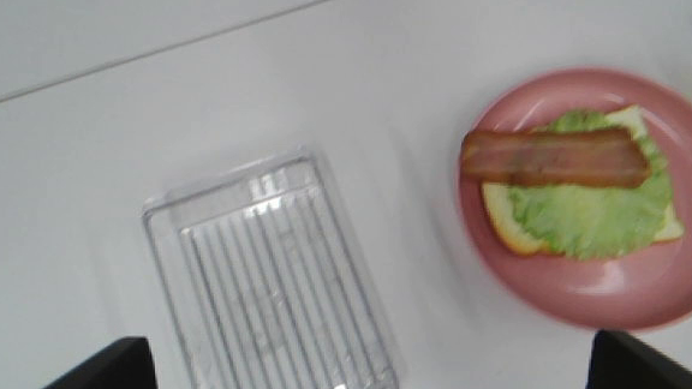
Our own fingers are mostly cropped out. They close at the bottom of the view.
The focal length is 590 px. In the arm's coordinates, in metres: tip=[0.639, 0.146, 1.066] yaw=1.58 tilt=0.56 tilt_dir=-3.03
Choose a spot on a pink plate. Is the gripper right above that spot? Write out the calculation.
Pink plate: pixel (646, 288)
Spot straight below the gripper: (388, 347)
Error right in the picture ~ 0.189 m
Error up in the picture ~ 0.045 m
Picture right, in the arm's axes = (cos(yaw), sin(yaw)) = (cos(1.58), sin(1.58)) = (-0.009, 1.000)
Picture up, in the arm's axes = (-sin(yaw), cos(yaw)) = (-1.000, -0.009)
Move = error right * picture right + error up * picture up = 0.189 * (-0.009, 1.000) + 0.045 * (-1.000, -0.009) = (-0.047, 0.189) m
New position = tip + move = (0.639, 0.146) + (-0.047, 0.189) = (0.592, 0.335) m
Length of the move = sqrt((-0.047)**2 + 0.189**2) = 0.195 m
Lined up (within 0.02 m)? 0.195 >= 0.02, so no
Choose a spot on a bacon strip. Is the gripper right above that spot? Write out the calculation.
Bacon strip: pixel (602, 159)
Spot straight below the gripper: (388, 347)
Error right in the picture ~ 0.156 m
Error up in the picture ~ 0.139 m
Picture right, in the arm's axes = (cos(yaw), sin(yaw)) = (cos(1.58), sin(1.58)) = (-0.009, 1.000)
Picture up, in the arm's axes = (-sin(yaw), cos(yaw)) = (-1.000, -0.009)
Move = error right * picture right + error up * picture up = 0.156 * (-0.009, 1.000) + 0.139 * (-1.000, -0.009) = (-0.140, 0.155) m
New position = tip + move = (0.639, 0.146) + (-0.140, 0.155) = (0.499, 0.301) m
Length of the move = sqrt((-0.140)**2 + 0.155**2) = 0.209 m
Lined up (within 0.02 m)? 0.209 >= 0.02, so no
